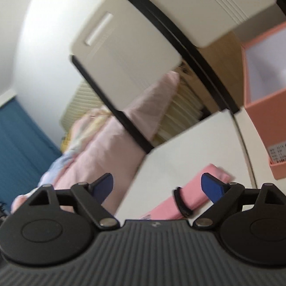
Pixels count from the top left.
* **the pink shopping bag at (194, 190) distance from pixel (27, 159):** 3289 millimeters.
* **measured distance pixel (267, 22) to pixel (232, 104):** 330 millimeters.
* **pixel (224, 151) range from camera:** 306 millimeters.
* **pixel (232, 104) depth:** 371 millimeters.
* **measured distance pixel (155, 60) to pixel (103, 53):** 193 millimeters.
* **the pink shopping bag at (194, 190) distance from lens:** 253 millimeters.
